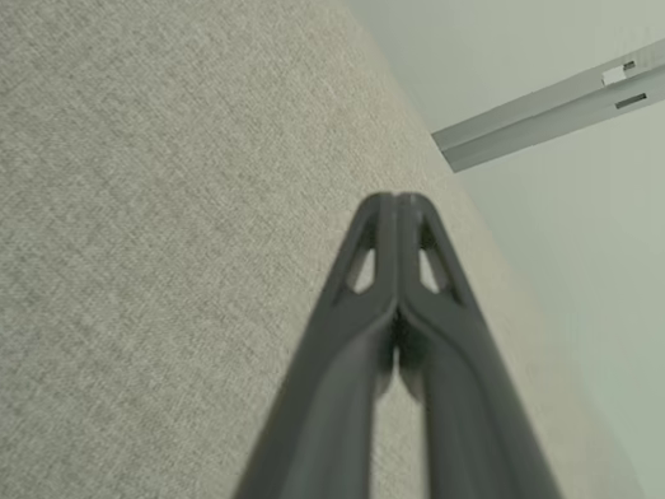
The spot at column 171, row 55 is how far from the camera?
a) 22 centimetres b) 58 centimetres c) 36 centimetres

a

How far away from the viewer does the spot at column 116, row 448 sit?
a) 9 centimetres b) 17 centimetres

b

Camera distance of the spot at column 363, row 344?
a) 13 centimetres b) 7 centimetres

b

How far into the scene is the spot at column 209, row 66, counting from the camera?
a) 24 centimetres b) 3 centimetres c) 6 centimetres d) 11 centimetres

a

